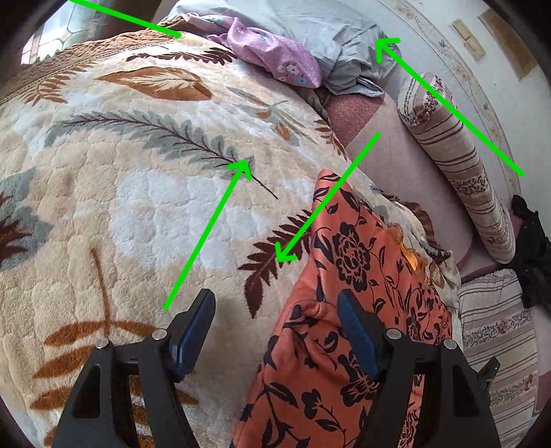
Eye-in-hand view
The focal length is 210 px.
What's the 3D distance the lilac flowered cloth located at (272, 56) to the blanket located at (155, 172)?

332 mm

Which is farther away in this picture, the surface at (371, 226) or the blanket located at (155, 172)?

the surface at (371, 226)

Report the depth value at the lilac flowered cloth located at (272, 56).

286 mm

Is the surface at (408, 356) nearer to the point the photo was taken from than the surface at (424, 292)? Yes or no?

yes

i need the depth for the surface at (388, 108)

403 mm

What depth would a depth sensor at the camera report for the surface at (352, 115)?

418 mm

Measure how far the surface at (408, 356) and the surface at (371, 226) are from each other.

227 mm

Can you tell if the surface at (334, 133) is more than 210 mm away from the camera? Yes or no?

yes

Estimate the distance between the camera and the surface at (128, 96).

158 mm

